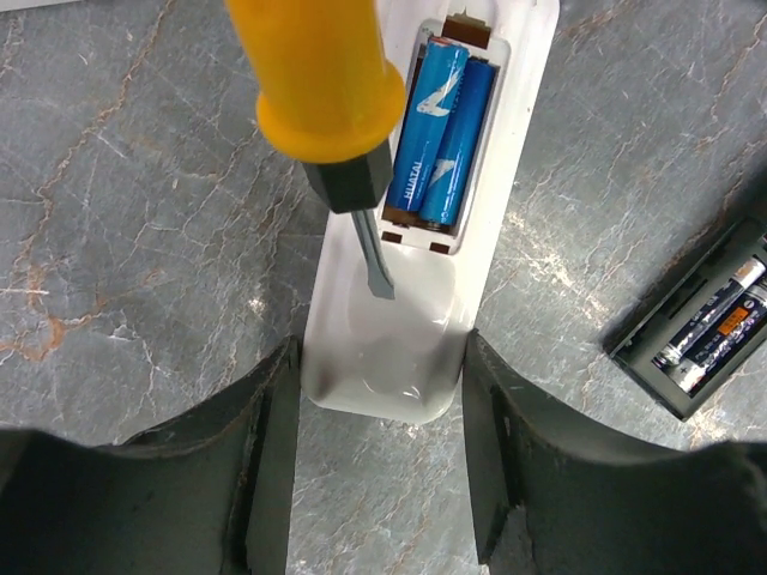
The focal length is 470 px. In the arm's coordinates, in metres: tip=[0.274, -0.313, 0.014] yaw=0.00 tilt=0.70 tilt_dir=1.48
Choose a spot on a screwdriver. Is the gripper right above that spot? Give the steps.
Screwdriver: pixel (331, 96)
Going straight down, the gripper lands at: (383, 350)
Offset right in the image ≈ -0.011 m
Offset up in the image ≈ 0.059 m
Image right, in the arm's axes = (cos(yaw), sin(yaw)) = (cos(0.00), sin(0.00)) = (1.000, 0.000)
Image up, in the arm's axes = (-sin(yaw), cos(yaw)) = (0.000, 1.000)
Move = offset right × image right + offset up × image up = -0.011 × (1.000, 0.000) + 0.059 × (0.000, 1.000) = (-0.011, 0.059) m
New position = tip + move = (0.274, -0.313) + (-0.011, 0.059) = (0.263, -0.254) m
Length of the move = √((-0.011)² + 0.059²) = 0.060 m
Lined up (within 0.02 m)? 0.060 ≥ 0.02, so no
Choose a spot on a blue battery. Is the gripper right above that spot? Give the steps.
Blue battery: pixel (446, 59)
Going straight down, the gripper lands at: (383, 350)
Offset right in the image ≈ 0.016 m
Offset up in the image ≈ 0.082 m
Image right, in the arm's axes = (cos(yaw), sin(yaw)) = (cos(0.00), sin(0.00)) = (1.000, 0.000)
Image up, in the arm's axes = (-sin(yaw), cos(yaw)) = (0.000, 1.000)
Move = offset right × image right + offset up × image up = 0.016 × (1.000, 0.000) + 0.082 × (0.000, 1.000) = (0.016, 0.082) m
New position = tip + move = (0.274, -0.313) + (0.016, 0.082) = (0.290, -0.231) m
Length of the move = √(0.016² + 0.082²) = 0.084 m
Lined up (within 0.02 m)? 0.084 ≥ 0.02, so no
